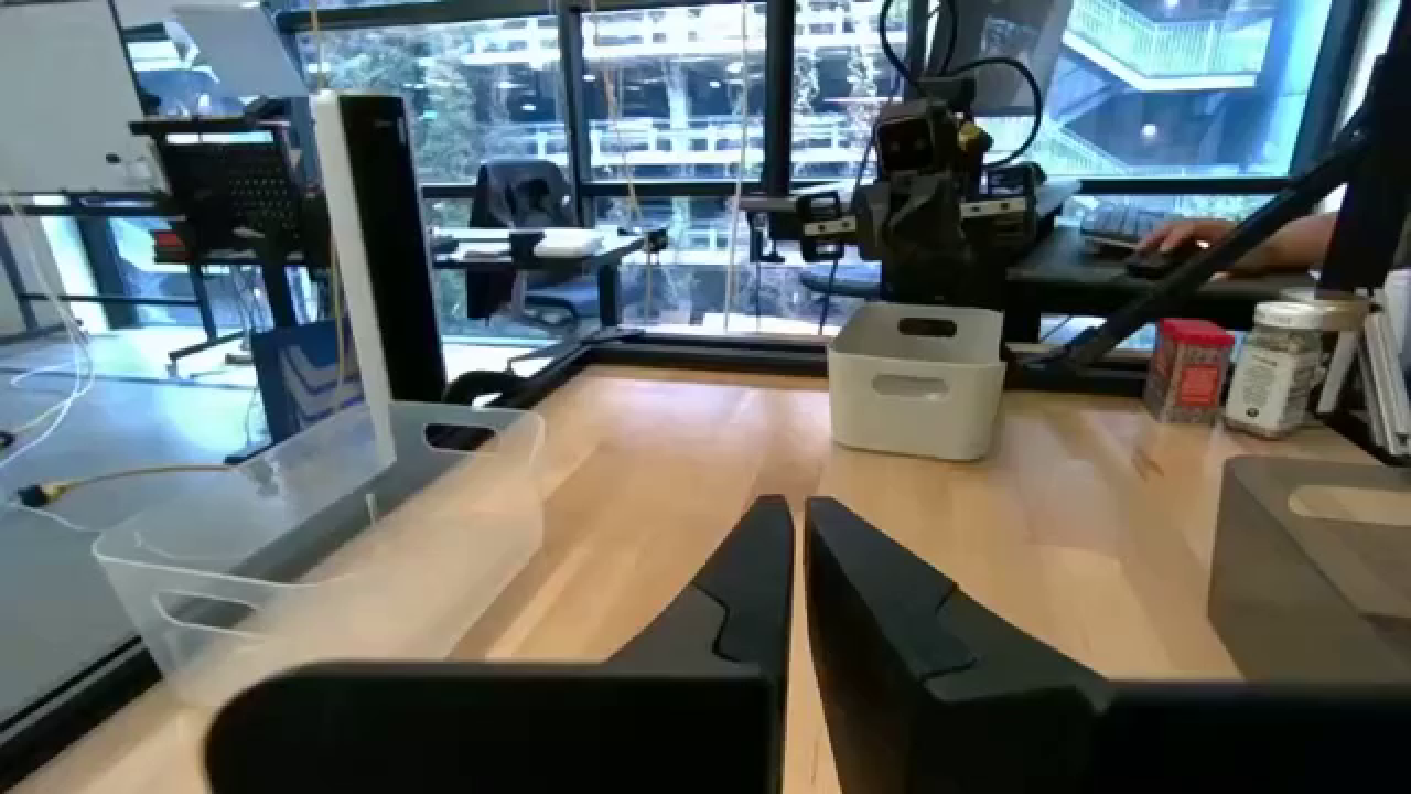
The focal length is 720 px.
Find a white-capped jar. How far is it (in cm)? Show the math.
Pixel: (1275, 371)
Edge pixels: (1259, 433), (1293, 303)
Apparent span = sqrt((1293 - 1259)**2 + (433 - 303)**2) = 134 px
Actual span ~ 10.6 cm
Distance = focal length * actual span / apparent span = 720 * 10.6 / 134 = 57.0 cm
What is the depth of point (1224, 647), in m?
0.35
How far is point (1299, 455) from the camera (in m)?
0.55
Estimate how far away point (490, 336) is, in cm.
349.8
